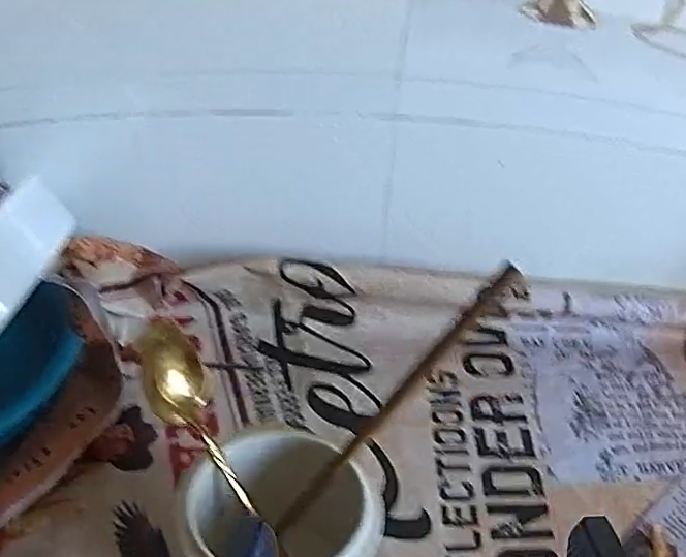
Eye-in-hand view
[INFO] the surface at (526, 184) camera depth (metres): 0.448
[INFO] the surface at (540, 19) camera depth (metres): 0.376
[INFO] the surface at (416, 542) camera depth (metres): 0.347
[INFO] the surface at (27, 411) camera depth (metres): 0.351
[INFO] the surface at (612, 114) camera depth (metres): 0.411
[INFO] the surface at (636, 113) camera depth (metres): 0.409
